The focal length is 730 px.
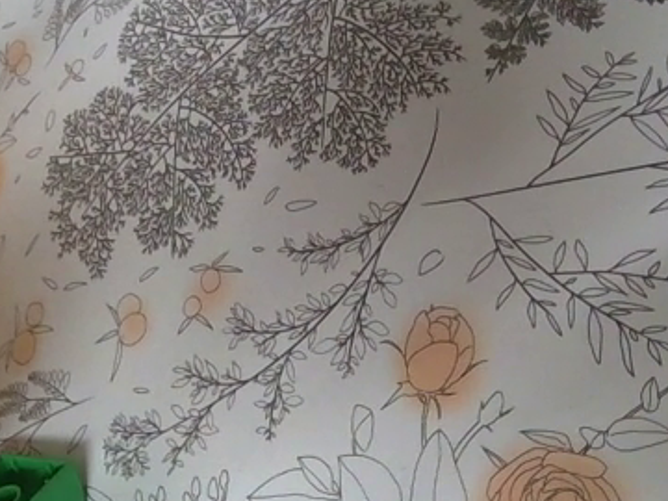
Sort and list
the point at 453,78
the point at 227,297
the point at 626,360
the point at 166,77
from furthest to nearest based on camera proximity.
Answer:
1. the point at 166,77
2. the point at 227,297
3. the point at 453,78
4. the point at 626,360

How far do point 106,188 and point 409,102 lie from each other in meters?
0.10

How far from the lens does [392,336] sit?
16.6cm

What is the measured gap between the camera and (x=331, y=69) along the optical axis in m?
0.19

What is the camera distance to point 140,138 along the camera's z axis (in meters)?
0.22

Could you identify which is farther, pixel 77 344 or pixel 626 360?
pixel 77 344

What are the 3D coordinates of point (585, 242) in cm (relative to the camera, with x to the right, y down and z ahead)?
(5.1, -0.2, 14.7)

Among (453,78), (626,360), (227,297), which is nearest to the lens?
(626,360)

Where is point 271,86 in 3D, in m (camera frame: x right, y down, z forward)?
(-0.017, -0.045, 0.195)

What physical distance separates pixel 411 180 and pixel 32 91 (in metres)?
0.15

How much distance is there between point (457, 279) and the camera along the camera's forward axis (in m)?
0.16

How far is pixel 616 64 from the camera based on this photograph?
0.15 metres

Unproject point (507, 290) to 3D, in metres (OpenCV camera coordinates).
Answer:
(0.037, 0.008, 0.154)

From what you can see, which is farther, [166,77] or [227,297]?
[166,77]

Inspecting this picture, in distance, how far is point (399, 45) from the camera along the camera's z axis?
0.18 meters

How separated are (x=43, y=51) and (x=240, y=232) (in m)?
0.12

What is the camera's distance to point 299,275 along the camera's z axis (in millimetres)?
181

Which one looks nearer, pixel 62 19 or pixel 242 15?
pixel 242 15

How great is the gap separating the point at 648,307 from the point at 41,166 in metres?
0.19

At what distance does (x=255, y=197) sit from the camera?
19.2 centimetres

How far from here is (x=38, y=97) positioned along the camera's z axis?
247 mm

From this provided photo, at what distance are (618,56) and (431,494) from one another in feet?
0.33

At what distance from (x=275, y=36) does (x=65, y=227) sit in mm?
91
